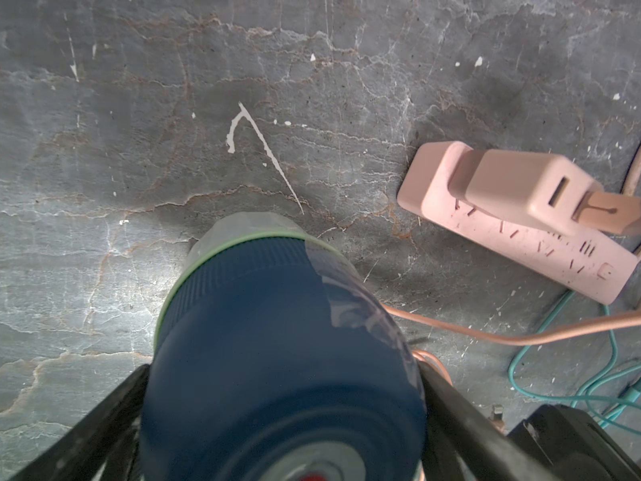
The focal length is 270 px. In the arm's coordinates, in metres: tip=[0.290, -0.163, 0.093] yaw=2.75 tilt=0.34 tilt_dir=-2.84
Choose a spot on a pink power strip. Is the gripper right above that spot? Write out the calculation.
Pink power strip: pixel (584, 261)
Spot straight below the gripper: (249, 281)
Error right in the image ≈ 0.251 m
Error up in the image ≈ -0.001 m
Image right, in the arm's axes = (cos(yaw), sin(yaw)) = (cos(2.75), sin(2.75)) = (-0.924, 0.382)
Image up, in the arm's axes = (-sin(yaw), cos(yaw)) = (-0.382, -0.924)
Move = error right * image right + error up * image up = 0.251 * (-0.924, 0.382) + (-0.001) * (-0.382, -0.924) = (-0.232, 0.097) m
Goal = tip + move = (0.290, -0.163) + (-0.232, 0.097) = (0.058, -0.066) m
Distance to move = sqrt((-0.232)^2 + 0.097^2) = 0.251 m
Lined up (within 0.02 m)? 0.251 >= 0.02, so no
